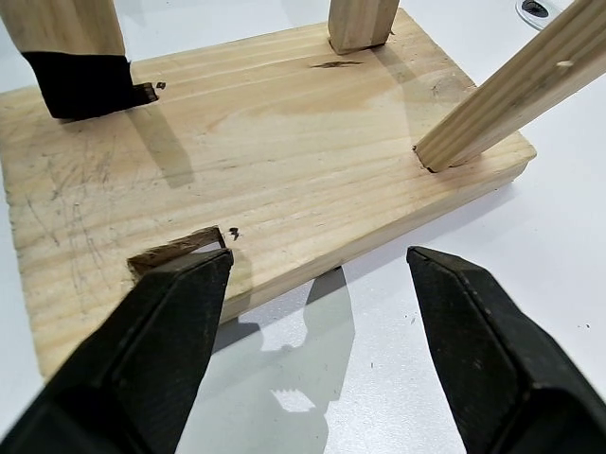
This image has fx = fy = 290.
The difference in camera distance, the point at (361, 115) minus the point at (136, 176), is 3.3 cm.
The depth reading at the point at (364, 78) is 17.1 cm.
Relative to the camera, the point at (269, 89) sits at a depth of 15.9 cm.
